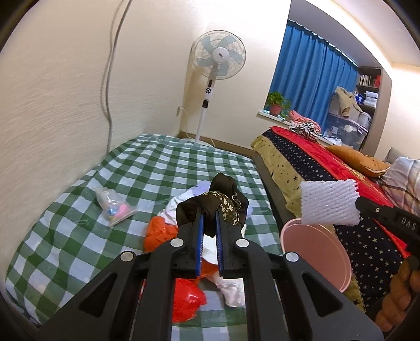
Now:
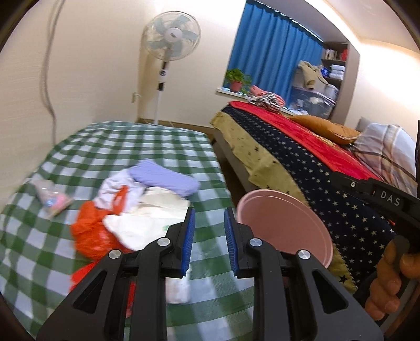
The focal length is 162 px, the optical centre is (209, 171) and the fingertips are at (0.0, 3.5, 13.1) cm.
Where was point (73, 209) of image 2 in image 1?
[136, 220]
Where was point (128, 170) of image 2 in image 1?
[192, 190]
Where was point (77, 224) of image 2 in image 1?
[155, 239]
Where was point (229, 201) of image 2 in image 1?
[275, 228]
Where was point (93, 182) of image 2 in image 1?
[155, 196]
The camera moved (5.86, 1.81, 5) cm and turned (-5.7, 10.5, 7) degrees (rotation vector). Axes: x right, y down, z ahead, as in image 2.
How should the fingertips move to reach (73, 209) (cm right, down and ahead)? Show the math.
In image 1: (136, 220)
Lens distortion: too large to triangulate
Depth ≈ 19.0 cm
Right of the camera ≈ -22.6 cm
Down from the camera ≈ 6.3 cm
From the fingertips = (right, down, depth) - fingertips = (-22.6, 6.3, 19.0) - (0.0, 3.5, 13.1) = (-22.6, 2.8, 5.9) cm
Between the fingers? no
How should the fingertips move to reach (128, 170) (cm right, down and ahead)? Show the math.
In image 1: (192, 190)
Lens distortion: too large to triangulate
Depth ≈ 28.8 cm
Right of the camera ≈ -15.8 cm
Down from the camera ≈ -0.2 cm
From the fingertips = (right, down, depth) - fingertips = (-15.8, -0.2, 28.8) - (0.0, 3.5, 13.1) = (-15.8, -3.7, 15.7) cm
Between the fingers? no
